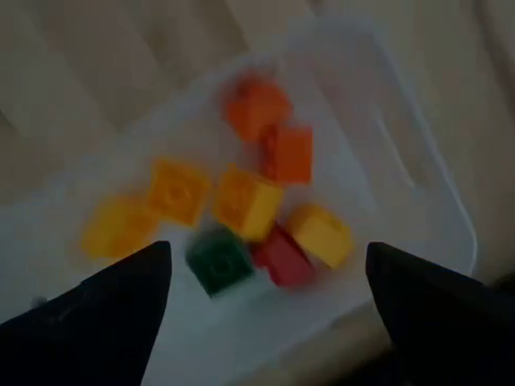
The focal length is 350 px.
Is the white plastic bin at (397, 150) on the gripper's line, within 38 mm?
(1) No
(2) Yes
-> 1
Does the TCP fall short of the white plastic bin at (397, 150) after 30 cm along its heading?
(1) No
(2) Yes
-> 1
